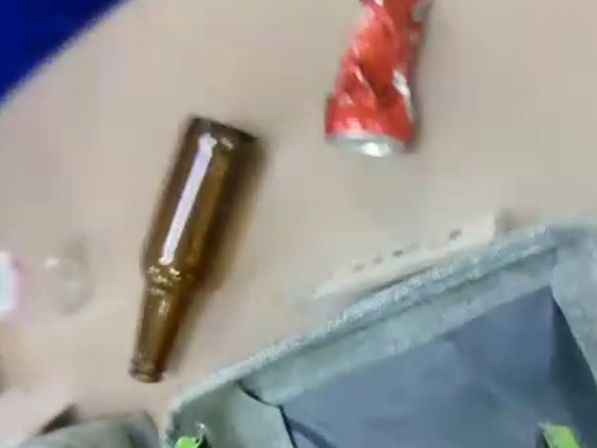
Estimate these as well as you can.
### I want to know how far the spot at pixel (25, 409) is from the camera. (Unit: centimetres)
50.7 centimetres

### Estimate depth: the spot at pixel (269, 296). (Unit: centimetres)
40.7 centimetres

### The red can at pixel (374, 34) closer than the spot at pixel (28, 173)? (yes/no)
Yes

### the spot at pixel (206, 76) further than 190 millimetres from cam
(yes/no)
Yes

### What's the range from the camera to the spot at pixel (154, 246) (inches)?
15.5 inches

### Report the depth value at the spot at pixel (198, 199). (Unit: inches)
15.2 inches

